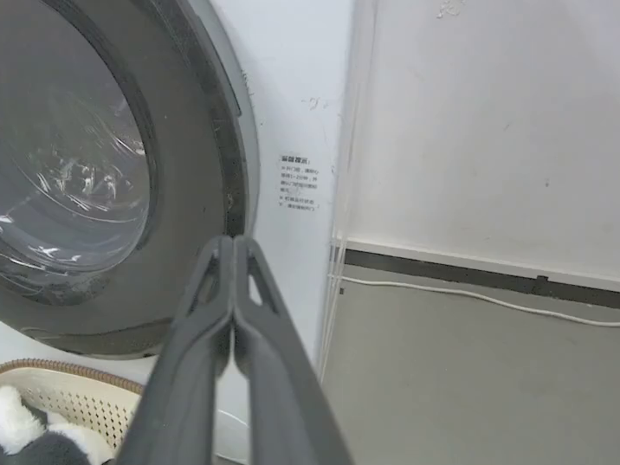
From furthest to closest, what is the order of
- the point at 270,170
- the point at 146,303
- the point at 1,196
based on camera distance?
the point at 1,196 > the point at 146,303 > the point at 270,170

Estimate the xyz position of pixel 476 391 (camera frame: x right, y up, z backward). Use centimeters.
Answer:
(27.3, -26.6, -77.6)

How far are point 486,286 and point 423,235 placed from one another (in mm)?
177

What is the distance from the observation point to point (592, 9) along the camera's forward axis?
710 millimetres

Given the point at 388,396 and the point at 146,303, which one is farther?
the point at 388,396

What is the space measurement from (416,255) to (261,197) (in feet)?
2.248

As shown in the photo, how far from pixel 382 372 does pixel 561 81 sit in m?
0.569

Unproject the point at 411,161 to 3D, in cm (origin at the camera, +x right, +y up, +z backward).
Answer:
(19.2, 13.9, -87.7)

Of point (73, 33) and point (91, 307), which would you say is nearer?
point (73, 33)

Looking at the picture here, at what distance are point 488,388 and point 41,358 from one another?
72.3 centimetres

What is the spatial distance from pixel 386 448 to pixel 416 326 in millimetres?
280

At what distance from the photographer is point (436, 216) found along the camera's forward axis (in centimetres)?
93.0

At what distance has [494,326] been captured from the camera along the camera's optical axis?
0.910 meters

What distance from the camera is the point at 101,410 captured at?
22.05 inches

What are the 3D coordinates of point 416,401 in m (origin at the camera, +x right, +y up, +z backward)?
(0.172, -0.279, -0.751)

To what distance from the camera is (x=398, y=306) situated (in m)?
0.941

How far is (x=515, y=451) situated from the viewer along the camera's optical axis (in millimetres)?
691

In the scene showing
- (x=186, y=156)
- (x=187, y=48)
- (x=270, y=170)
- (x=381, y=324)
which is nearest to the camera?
(x=187, y=48)

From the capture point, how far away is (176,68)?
267 mm

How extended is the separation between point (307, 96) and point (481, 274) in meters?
0.787

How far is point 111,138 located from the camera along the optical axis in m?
0.389

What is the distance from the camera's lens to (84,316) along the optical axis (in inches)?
16.79

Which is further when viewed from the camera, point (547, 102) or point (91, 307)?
point (547, 102)
